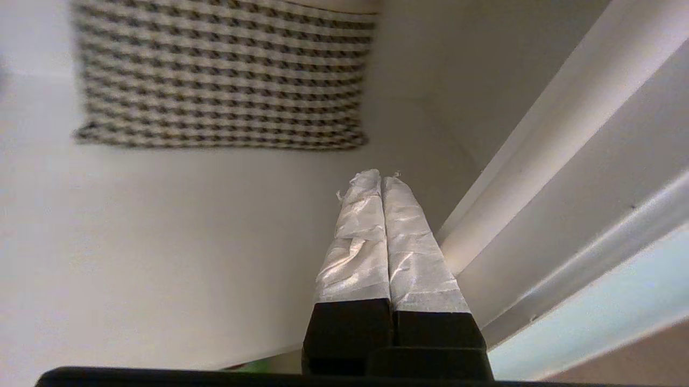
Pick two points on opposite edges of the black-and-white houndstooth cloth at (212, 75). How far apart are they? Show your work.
Actual size ≈ 45.4 cm
Edge pixels: (79, 75), (364, 75)
Apparent size = 364 - 79 = 285 px
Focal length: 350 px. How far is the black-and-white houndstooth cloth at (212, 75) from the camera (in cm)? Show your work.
Depth = focal length × actual size / apparent size = 350 × 45.4 / 285 = 55.8 cm
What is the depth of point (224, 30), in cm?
53.2
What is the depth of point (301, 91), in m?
0.613
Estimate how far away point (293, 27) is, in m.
0.562
